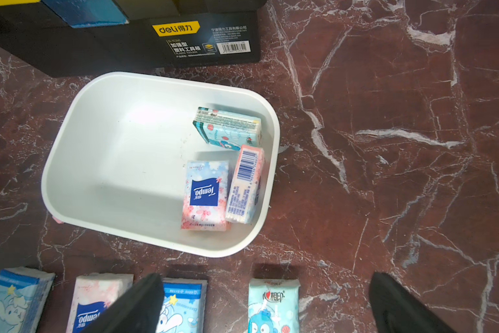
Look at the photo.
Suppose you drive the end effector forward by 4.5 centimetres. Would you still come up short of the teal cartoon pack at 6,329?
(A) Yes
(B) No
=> A
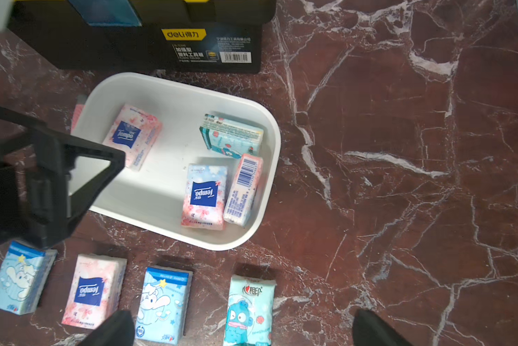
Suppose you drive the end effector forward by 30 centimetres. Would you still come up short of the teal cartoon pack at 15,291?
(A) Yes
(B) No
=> B
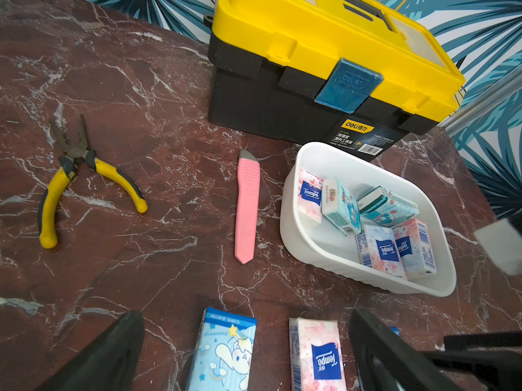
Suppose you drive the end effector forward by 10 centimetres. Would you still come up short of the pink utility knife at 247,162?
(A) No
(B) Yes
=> B
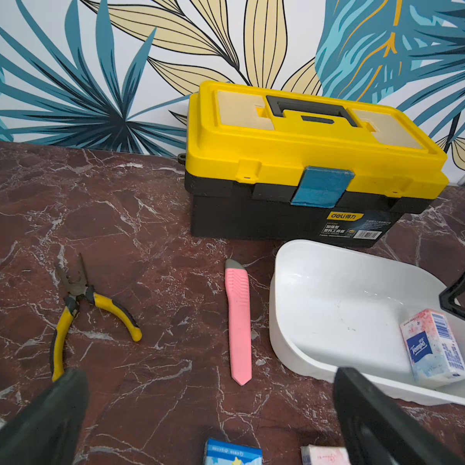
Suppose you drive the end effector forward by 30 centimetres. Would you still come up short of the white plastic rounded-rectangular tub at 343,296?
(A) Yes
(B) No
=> B
